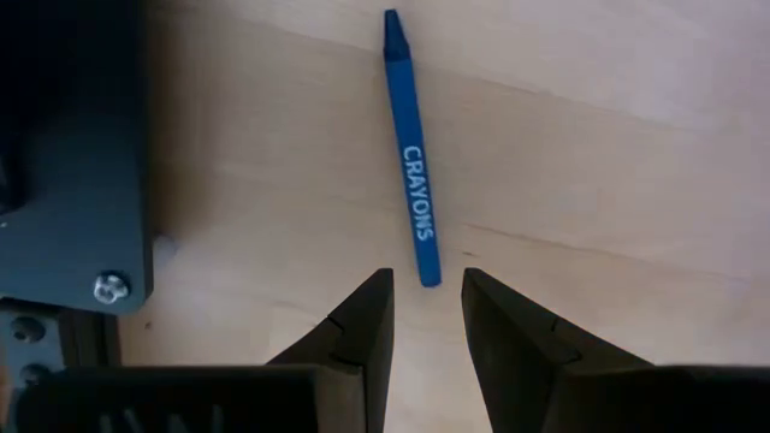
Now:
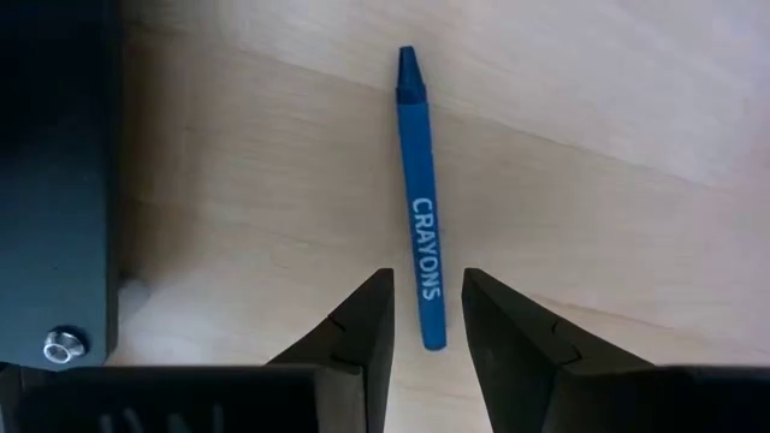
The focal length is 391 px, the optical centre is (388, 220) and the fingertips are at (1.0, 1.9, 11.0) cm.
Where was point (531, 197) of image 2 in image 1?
[511, 144]
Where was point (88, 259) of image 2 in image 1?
[126, 211]
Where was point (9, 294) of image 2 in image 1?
[61, 244]
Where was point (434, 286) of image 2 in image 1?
[427, 228]
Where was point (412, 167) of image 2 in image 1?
[400, 119]
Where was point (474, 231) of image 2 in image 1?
[461, 177]
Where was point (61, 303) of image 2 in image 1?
[103, 254]
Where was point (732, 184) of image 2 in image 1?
[699, 127]
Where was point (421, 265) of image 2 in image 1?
[414, 208]
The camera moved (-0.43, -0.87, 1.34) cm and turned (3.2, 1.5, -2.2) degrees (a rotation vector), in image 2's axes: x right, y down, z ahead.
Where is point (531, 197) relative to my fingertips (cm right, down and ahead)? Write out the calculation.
Match in image 1: (511, 144)
Lens distortion: small
Corrected for the turn = (511, 144) rotated by (-3.2, -1.5, 2.2) degrees = (501, 171)
Disparity in x = 501 - 531 = -30 px
Pixels from centre = 501 - 388 = 113 px
Depth = (focal length * move right - pixels from centre * move ahead) / disparity = (391 * (-0.43) - 113 * 1.34) / (-30) = (-168.13 - 151.42) / (-30) = -319.55 / (-30) = 10.7 cm
Right of the camera = (x - centre x) * depth / focal length = (531 - 388) * 10.7 / 391 = 3.9 cm
Down from the camera = (y - centre y) * depth / focal length = (197 - 220) * 10.7 / 391 = -0.6 cm
From the fingertips = (right, down, depth) - fingertips = (3.9, -0.6, 10.7) - (1.0, 1.9, 11.0) = (2.9, -2.5, -0.3) cm
Would the fingertips close on that exact spot? no
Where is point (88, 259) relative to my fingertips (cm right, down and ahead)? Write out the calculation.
Match in image 1: (126, 211)
Lens distortion: small
Corrected for the turn = (126, 211) rotated by (-3.2, -1.5, 2.2) degrees = (111, 222)
Disparity in y = 222 - 259 = -37 px
Pixels from centre = 222 - 220 = 2 px
Depth = (focal length * move down - pixels from centre * move ahead) / disparity = (391 * (-0.87) - 2 * 1.34) / (-37) = (-340.17 - 2.68) / (-37) = -342.85 / (-37) = 9.3 cm
Right of the camera = (x - centre x) * depth / focal length = (88 - 388) * 9.3 / 391 = -7.1 cm
Down from the camera = (y - centre y) * depth / focal length = (259 - 220) * 9.3 / 391 = 0.9 cm
From the fingertips = (right, down, depth) - fingertips = (-7.1, 0.9, 9.3) - (1.0, 1.9, 11.0) = (-8.1, -1.0, -1.7) cm
Would the fingertips close on that exact spot? no
